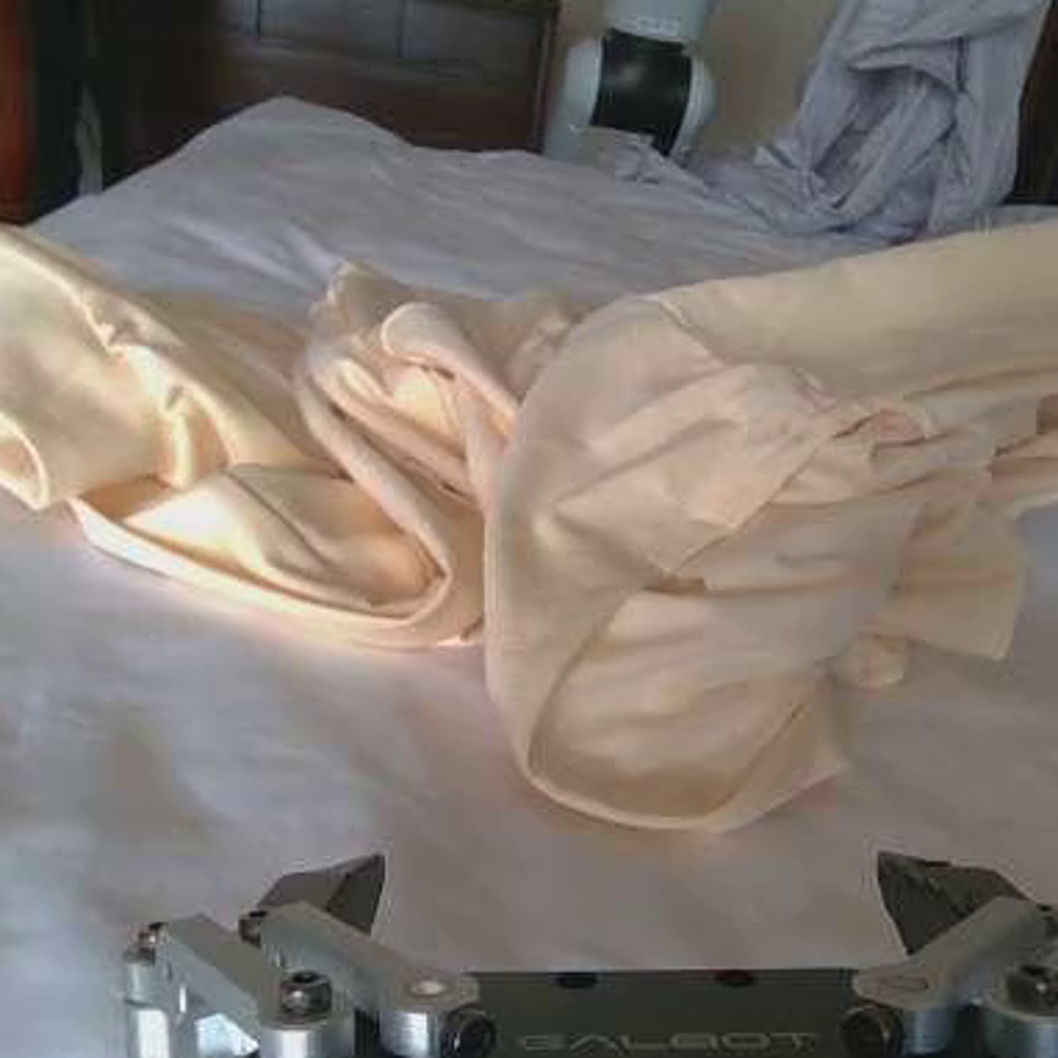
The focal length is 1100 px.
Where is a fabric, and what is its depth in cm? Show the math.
Pixel: (898, 142)
Opposite edges: (831, 24), (1014, 167)
Apparent size = sqrt((1014 - 831)^2 + (167 - 24)^2) = 232 px
Actual size ≈ 31.4 cm
Distance from the camera = focal length * actual size / apparent size = 1100 * 31.4 / 232 = 148.9 cm
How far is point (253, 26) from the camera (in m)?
2.799
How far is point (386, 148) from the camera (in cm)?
142.7
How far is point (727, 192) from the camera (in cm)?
156.4
